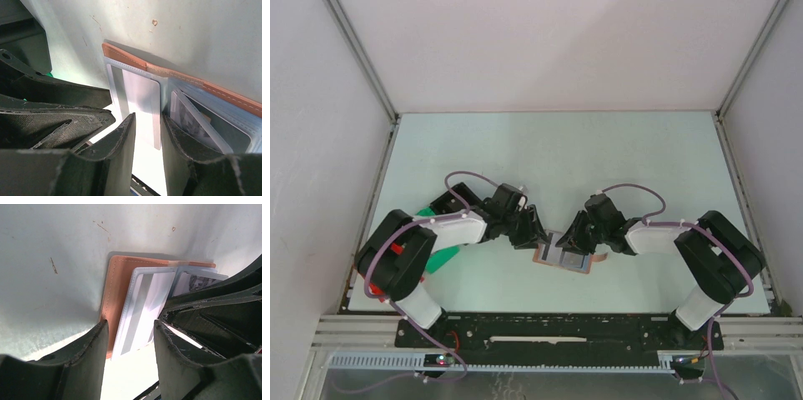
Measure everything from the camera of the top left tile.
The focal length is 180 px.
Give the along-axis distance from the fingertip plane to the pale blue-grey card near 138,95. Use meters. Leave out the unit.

0.019

